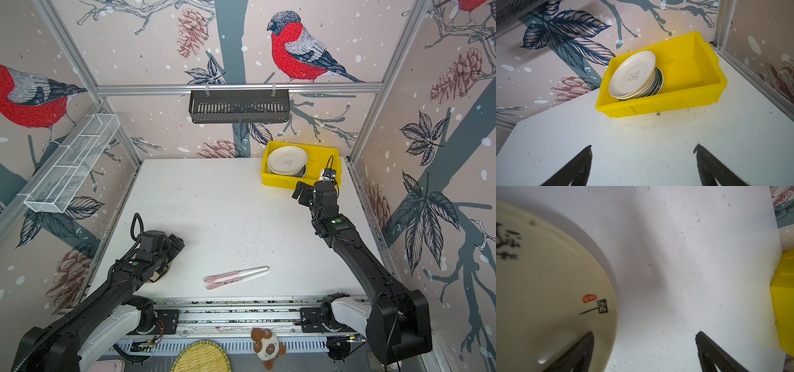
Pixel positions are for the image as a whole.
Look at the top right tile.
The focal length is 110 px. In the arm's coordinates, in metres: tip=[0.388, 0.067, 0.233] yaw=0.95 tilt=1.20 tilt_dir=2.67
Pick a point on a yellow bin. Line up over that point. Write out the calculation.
Yellow bin: at (681, 103)
Going straight down, the gripper lands at: (674, 172)
Offset right in the image ≈ 0.053 m
Offset up in the image ≈ 0.146 m
Image right, in the arm's axes = (cos(yaw), sin(yaw)) = (cos(0.95), sin(0.95)) = (0.582, 0.813)
Image up, in the arm's axes = (-sin(yaw), cos(yaw)) = (-0.813, 0.582)
Move = offset right × image right + offset up × image up = 0.053 × (0.582, 0.813) + 0.146 × (-0.813, 0.582) = (-0.088, 0.128) m
New position = tip + move = (0.388, 0.067) + (-0.088, 0.128) = (0.300, 0.195) m
Distance to move = √((-0.088)² + 0.128²) = 0.155 m
Lined up already (within 0.02 m)? 0.155 ≥ 0.02, so no
